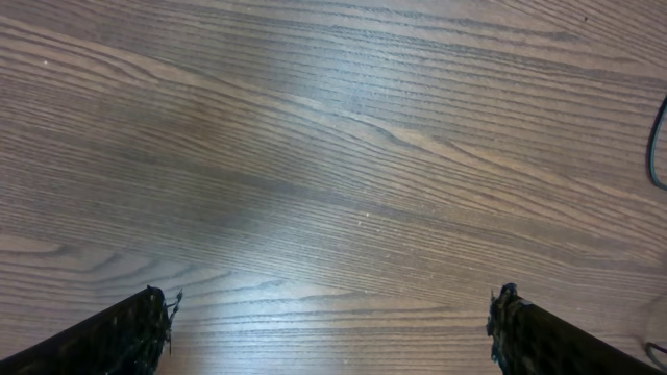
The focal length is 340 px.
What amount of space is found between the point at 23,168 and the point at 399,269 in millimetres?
325

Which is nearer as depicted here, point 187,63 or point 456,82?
point 187,63

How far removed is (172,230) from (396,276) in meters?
0.211

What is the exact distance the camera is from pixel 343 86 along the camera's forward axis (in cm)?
28.0

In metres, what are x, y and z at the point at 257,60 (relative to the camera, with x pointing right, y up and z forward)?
(-0.060, 0.099, 0.263)

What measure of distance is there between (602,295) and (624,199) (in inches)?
4.61

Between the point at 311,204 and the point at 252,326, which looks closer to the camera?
the point at 311,204

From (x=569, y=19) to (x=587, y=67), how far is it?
48mm

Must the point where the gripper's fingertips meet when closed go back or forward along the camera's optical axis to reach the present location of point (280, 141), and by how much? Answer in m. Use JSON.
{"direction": "forward", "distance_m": 0.187}

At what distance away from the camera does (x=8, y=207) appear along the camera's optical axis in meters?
0.259

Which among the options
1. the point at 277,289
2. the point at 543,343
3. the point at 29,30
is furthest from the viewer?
the point at 277,289

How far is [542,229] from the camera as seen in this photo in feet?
1.153

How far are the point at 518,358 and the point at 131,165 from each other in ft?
0.929

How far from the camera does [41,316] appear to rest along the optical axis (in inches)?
11.23

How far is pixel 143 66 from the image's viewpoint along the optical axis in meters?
0.251

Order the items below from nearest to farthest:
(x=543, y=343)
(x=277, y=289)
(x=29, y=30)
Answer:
(x=543, y=343), (x=29, y=30), (x=277, y=289)

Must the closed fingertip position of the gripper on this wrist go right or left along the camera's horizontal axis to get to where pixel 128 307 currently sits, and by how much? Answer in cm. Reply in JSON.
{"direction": "left", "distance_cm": 4.8}

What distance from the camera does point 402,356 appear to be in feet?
1.194

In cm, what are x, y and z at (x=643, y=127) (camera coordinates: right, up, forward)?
(31.3, 6.2, 34.0)

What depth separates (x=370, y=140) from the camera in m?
0.295

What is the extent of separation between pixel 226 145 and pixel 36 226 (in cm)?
16.3

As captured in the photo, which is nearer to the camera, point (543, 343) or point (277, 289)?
point (543, 343)

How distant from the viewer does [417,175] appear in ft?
1.021

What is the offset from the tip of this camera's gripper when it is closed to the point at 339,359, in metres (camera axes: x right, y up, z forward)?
(0.005, -0.145, 0.255)

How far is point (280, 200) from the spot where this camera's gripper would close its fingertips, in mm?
207

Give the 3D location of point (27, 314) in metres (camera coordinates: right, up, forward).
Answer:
(-0.260, -0.106, 0.283)

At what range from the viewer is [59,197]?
26.4cm
